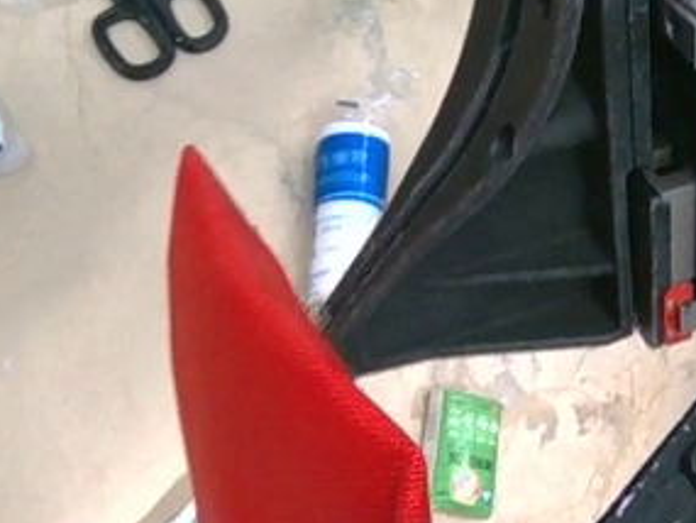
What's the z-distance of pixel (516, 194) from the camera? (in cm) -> About 24.7 cm
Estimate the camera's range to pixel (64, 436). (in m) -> About 0.419 m
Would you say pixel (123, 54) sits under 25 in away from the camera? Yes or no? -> Yes
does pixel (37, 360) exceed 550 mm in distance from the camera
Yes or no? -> No
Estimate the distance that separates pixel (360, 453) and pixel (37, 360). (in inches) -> About 11.3 in
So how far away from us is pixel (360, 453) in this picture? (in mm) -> About 163 mm
